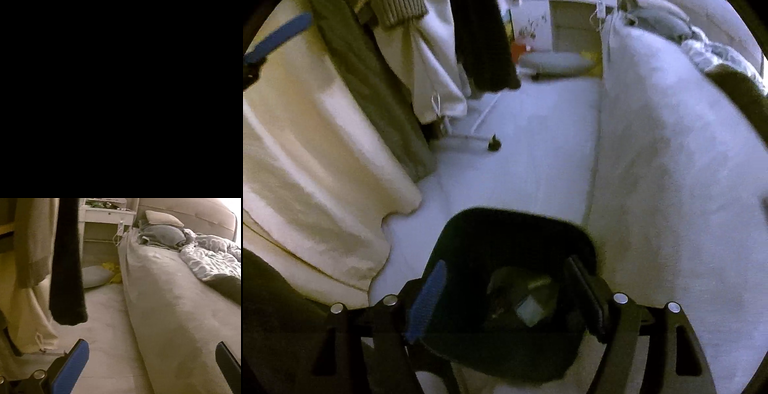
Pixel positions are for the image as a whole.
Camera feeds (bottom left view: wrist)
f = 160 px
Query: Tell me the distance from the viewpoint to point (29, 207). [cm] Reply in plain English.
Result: Point (29, 207) appears at a camera distance of 20.2 cm.
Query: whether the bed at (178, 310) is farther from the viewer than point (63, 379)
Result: yes
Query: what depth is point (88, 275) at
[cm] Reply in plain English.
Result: Point (88, 275) is at a depth of 136.7 cm.
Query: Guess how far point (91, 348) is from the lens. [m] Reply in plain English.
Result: Seen from the camera, point (91, 348) lies at a depth of 0.830 m.
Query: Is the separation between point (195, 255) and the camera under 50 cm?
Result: no
